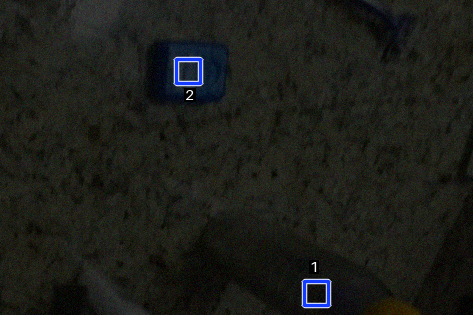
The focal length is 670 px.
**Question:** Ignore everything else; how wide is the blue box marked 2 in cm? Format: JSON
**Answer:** {"estimate_cm": 5.6}

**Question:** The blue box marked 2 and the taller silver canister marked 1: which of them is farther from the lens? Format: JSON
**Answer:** {"estimate": "blue box"}

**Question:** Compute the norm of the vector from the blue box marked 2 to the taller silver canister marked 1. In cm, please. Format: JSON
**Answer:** {"estimate_cm": 17.1}

